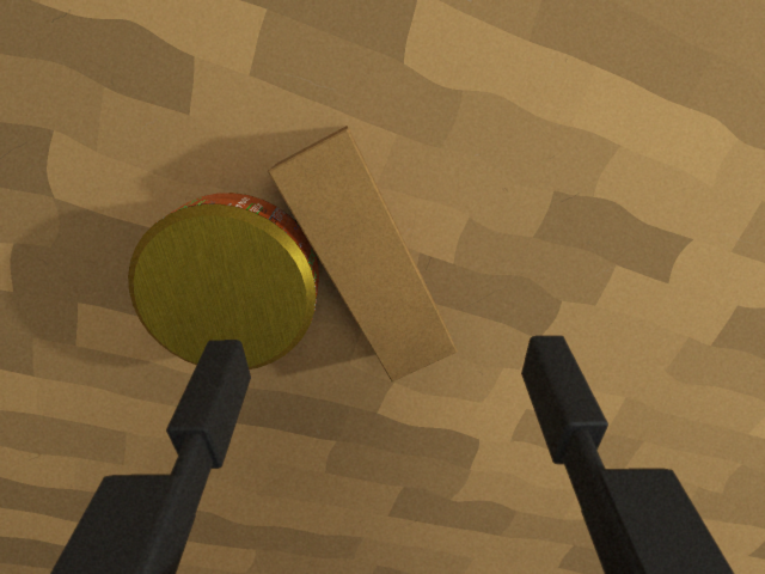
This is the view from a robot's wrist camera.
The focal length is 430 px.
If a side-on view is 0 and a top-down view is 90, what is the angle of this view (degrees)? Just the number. 67
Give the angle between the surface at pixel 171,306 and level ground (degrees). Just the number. 0
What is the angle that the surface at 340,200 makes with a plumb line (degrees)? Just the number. 90
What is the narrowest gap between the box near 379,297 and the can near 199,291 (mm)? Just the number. 5
